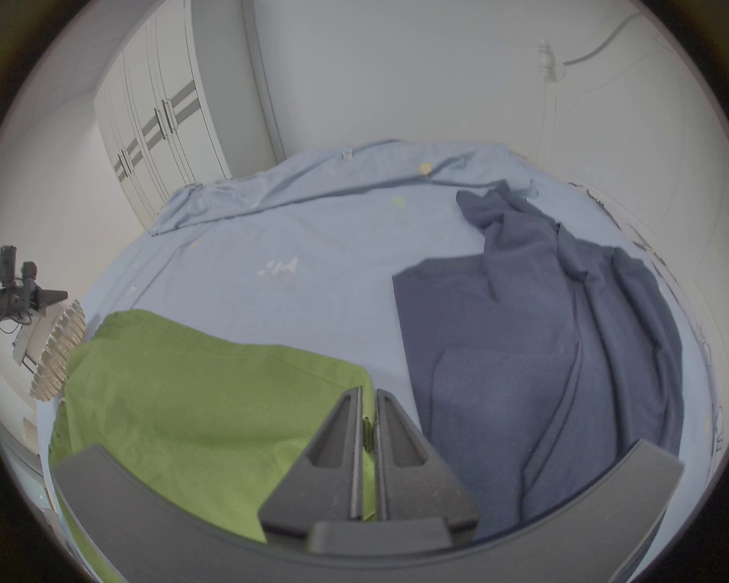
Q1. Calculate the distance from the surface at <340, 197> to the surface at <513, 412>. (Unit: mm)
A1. approximately 410mm

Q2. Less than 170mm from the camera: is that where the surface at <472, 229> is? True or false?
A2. false

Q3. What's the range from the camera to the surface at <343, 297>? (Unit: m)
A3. approximately 0.178m

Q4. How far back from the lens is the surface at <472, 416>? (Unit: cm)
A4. approximately 9.2cm

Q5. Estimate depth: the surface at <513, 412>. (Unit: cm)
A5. approximately 8.5cm

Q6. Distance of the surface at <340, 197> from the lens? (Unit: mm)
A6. approximately 374mm

